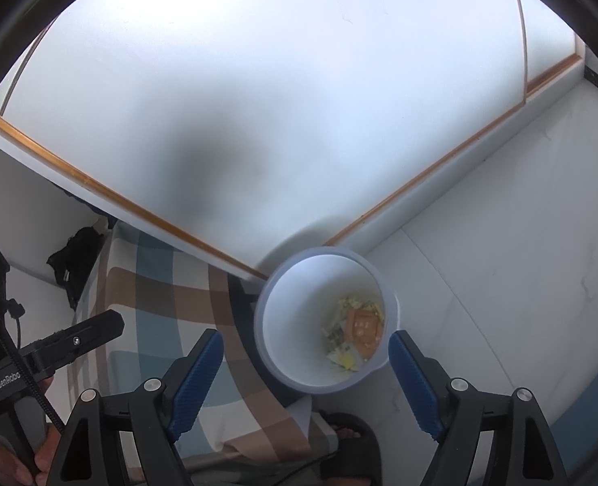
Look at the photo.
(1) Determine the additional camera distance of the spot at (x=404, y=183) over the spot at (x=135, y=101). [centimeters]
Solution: I'd say 25.6 cm.
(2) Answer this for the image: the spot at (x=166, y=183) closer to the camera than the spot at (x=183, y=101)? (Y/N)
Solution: N.
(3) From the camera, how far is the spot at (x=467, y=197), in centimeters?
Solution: Close to 48.2 cm.
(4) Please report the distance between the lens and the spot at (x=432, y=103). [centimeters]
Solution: Roughly 31.0 cm from the viewpoint.
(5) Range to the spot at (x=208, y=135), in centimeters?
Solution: Maybe 24.3 cm.
